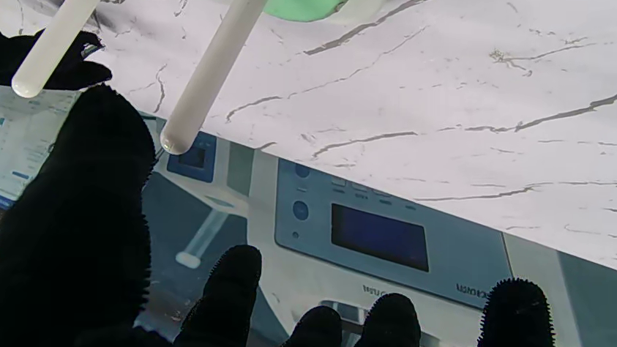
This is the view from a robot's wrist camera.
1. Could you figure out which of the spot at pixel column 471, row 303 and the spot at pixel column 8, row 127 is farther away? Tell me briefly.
I think the spot at pixel column 8, row 127.
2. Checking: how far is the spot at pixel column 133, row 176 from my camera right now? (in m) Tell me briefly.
It's about 0.072 meters away.
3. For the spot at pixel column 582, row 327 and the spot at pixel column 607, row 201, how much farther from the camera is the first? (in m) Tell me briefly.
It's 0.227 meters farther away.
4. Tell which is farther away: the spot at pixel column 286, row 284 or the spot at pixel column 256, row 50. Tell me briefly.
The farther one is the spot at pixel column 286, row 284.
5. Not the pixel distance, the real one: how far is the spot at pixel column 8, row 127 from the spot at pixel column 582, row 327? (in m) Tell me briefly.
Best guess: 0.987 meters.
